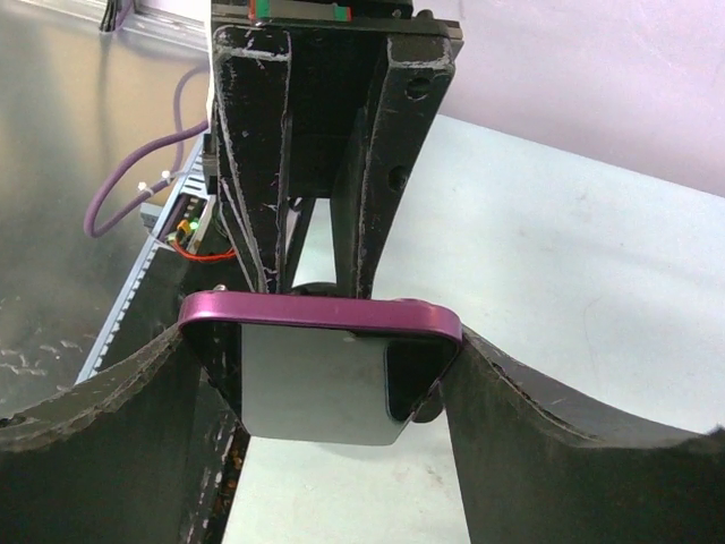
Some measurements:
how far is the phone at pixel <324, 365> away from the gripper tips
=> 0.022 metres
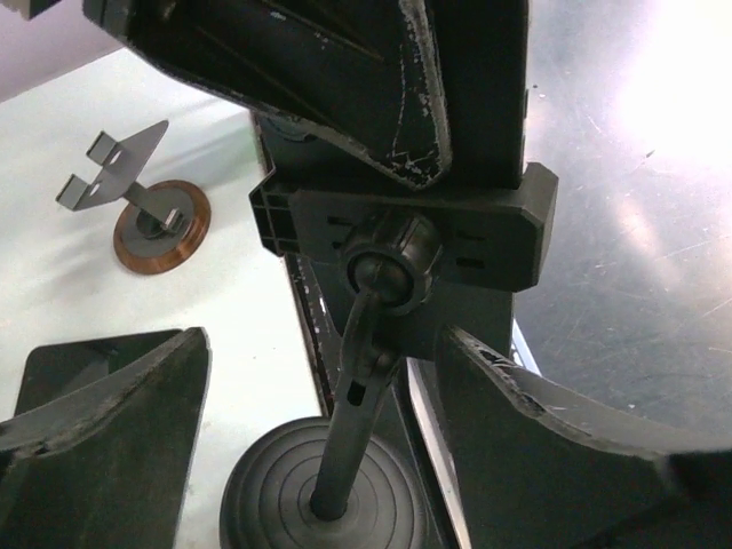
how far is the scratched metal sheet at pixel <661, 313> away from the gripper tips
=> 0.248 metres
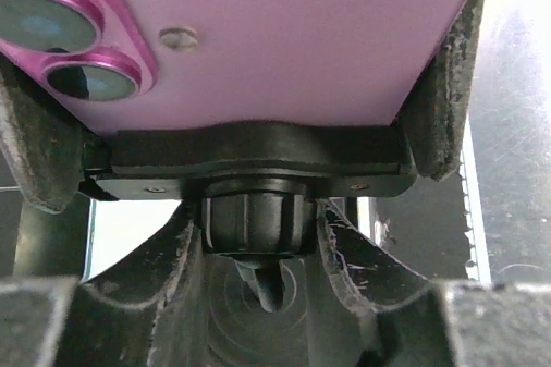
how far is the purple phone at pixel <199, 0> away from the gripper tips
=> 0.094 metres
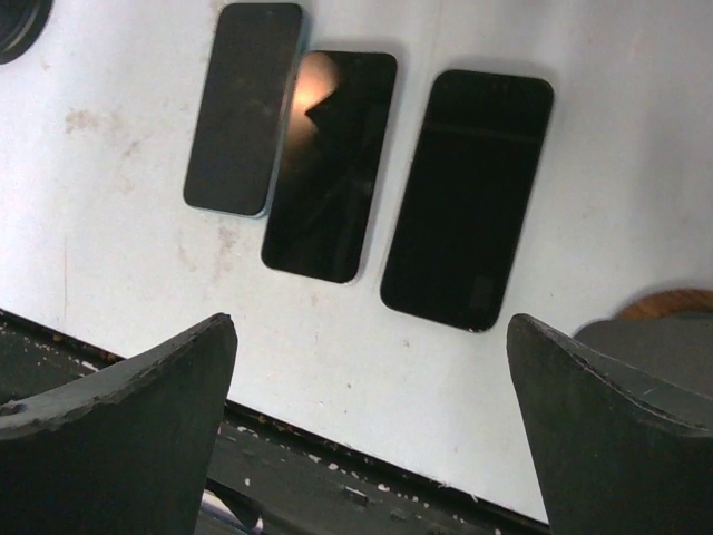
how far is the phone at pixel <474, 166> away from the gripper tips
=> 0.163 metres
